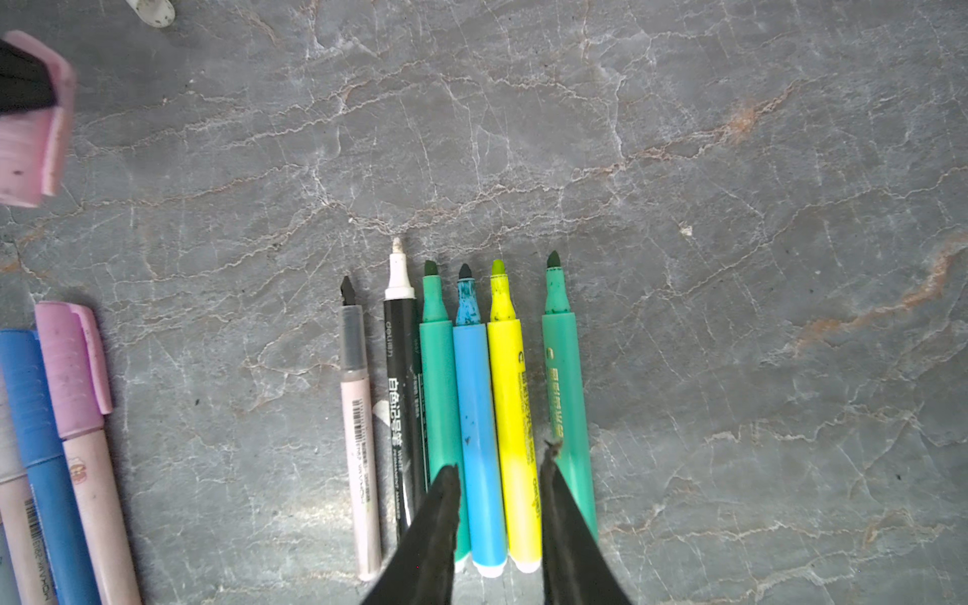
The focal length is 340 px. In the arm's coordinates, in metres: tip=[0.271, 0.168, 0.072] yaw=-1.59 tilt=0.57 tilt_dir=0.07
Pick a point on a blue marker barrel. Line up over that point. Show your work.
Blue marker barrel: at (480, 419)
Spot straight below the gripper: (498, 432)
Error right in the image ≈ -0.007 m
Error up in the image ≈ 0.005 m
Image right, in the arm's axes = (cos(yaw), sin(yaw)) = (cos(-1.59), sin(-1.59)) = (-0.019, -1.000)
Image up, in the arm's axes = (-sin(yaw), cos(yaw)) = (1.000, -0.019)
Move = error right × image right + error up × image up = -0.007 × (-0.019, -1.000) + 0.005 × (1.000, -0.019) = (0.005, 0.007) m
New position = tip + move = (0.271, 0.168) + (0.005, 0.007) = (0.276, 0.175) m
Length of the move = √(0.005² + 0.007²) = 0.009 m
Already lined up (within 0.02 m)? 0.009 < 0.02, so yes
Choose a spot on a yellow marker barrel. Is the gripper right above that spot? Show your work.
Yellow marker barrel: at (515, 409)
Spot straight below the gripper: (498, 432)
Error right in the image ≈ 0.008 m
Error up in the image ≈ 0.009 m
Image right, in the arm's axes = (cos(yaw), sin(yaw)) = (cos(-1.59), sin(-1.59)) = (-0.019, -1.000)
Image up, in the arm's axes = (-sin(yaw), cos(yaw)) = (1.000, -0.019)
Move = error right × image right + error up × image up = 0.008 × (-0.019, -1.000) + 0.009 × (1.000, -0.019) = (0.009, -0.008) m
New position = tip + move = (0.271, 0.168) + (0.009, -0.008) = (0.280, 0.160) m
Length of the move = √(0.009² + (-0.008)²) = 0.012 m
Lined up (within 0.02 m)? 0.012 < 0.02, so yes
